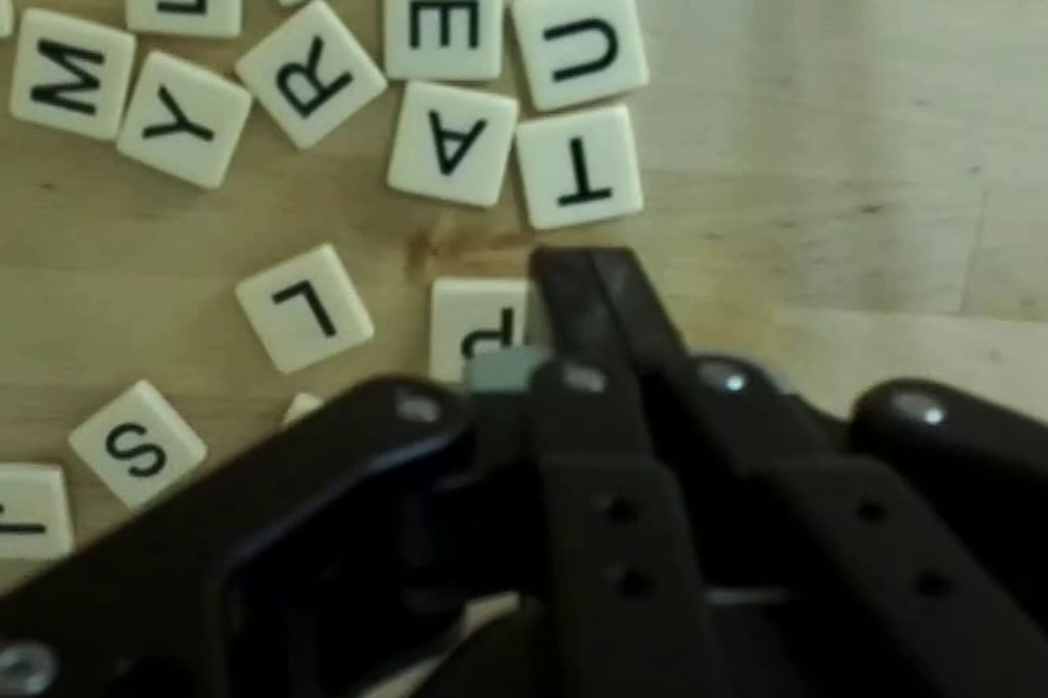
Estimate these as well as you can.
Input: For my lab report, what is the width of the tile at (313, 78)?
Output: 19 mm
